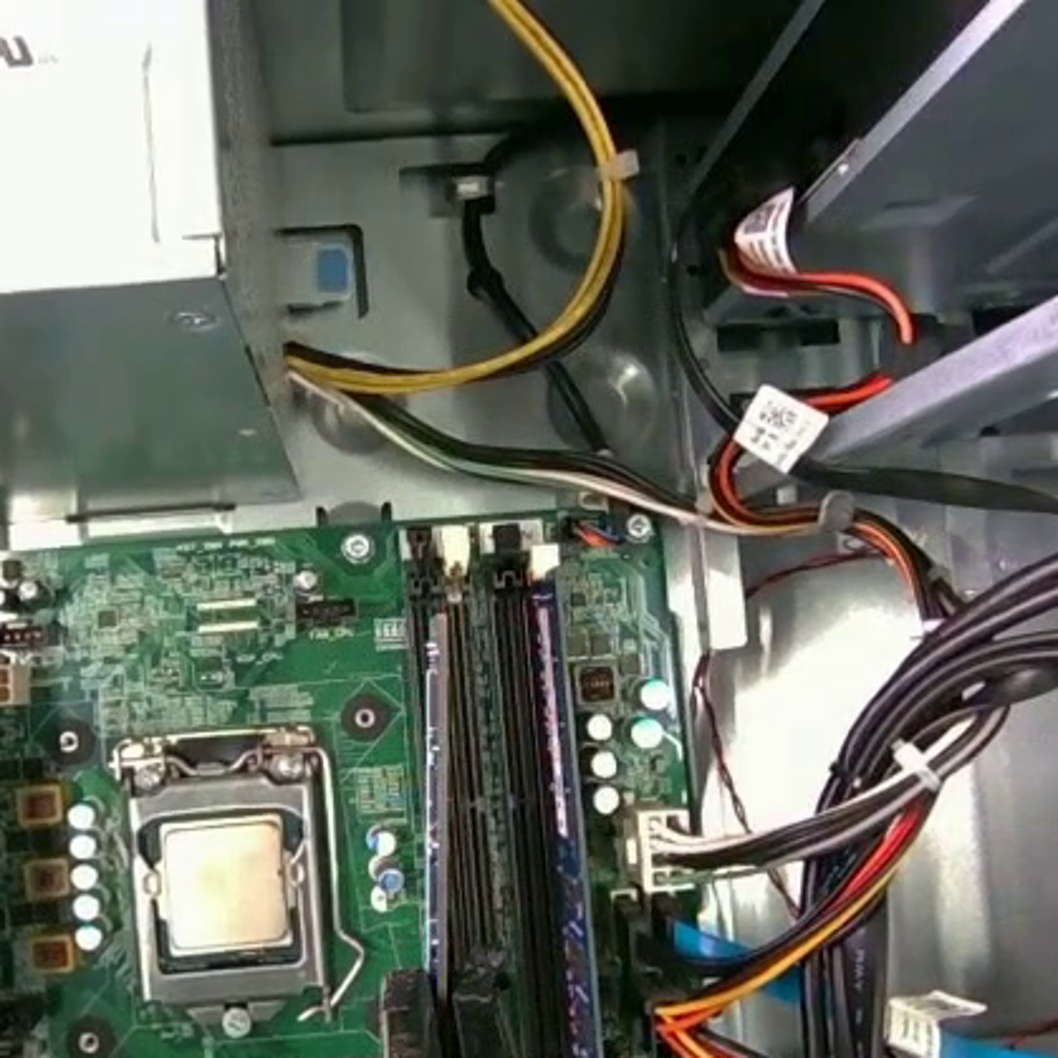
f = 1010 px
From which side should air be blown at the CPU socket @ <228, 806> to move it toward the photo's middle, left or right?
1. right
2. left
2
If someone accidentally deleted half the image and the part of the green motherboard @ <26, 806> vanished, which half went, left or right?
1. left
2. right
1
